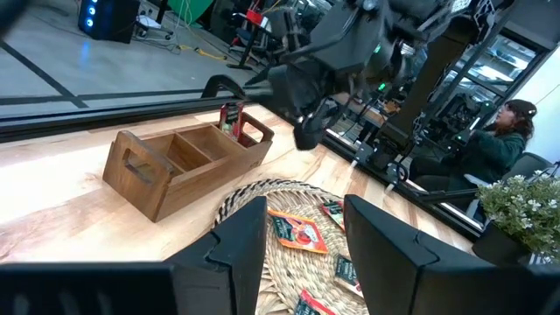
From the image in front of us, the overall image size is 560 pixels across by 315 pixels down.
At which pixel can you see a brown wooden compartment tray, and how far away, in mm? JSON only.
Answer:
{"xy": [183, 162], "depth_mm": 354}

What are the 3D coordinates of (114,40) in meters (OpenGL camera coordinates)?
(-1.921, 1.381, -3.225)

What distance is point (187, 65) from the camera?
3799 mm

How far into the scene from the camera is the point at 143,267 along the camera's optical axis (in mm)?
36

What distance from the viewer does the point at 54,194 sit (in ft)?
0.842

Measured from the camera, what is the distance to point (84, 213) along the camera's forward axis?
255 millimetres

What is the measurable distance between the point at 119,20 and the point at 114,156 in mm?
3650

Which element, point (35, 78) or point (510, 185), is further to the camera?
point (35, 78)

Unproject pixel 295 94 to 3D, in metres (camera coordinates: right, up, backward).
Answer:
(0.015, 0.074, -0.317)

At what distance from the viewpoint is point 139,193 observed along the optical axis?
0.904ft

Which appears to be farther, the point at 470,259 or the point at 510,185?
the point at 510,185

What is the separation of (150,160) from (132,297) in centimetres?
24.8

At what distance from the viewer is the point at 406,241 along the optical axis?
68 millimetres

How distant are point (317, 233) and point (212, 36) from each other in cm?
587.8

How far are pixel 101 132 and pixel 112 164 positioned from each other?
10.9 cm

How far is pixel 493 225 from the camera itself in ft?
1.963

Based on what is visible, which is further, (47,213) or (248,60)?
(248,60)

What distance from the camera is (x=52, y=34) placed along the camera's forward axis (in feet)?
8.575
